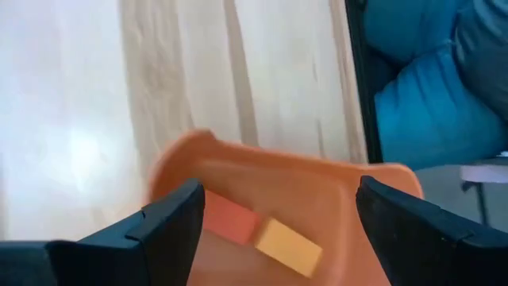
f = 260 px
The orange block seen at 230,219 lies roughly 12.2 centimeters from the fingertips.
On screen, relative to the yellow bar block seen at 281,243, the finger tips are higher.
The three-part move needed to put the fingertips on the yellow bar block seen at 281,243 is 1.2 centimeters to the right, 10.8 centimeters down and 9.3 centimeters forward.
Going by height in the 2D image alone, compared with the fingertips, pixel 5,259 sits lower.
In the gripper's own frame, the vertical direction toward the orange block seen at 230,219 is down.
